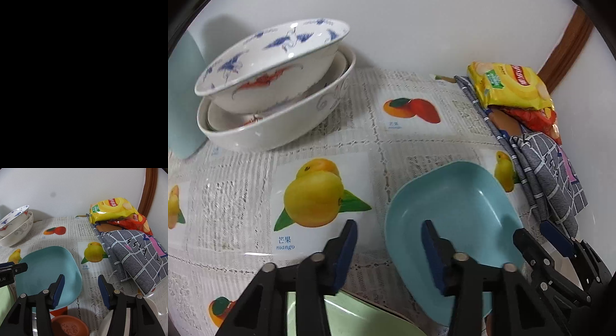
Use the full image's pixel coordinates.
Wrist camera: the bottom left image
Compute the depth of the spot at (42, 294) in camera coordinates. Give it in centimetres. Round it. 6
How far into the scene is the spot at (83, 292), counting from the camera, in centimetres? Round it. 14
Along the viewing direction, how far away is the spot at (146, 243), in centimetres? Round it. 20
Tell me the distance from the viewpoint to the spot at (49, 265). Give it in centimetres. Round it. 17
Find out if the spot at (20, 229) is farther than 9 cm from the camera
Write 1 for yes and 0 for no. 1
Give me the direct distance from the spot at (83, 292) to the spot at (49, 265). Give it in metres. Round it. 0.10
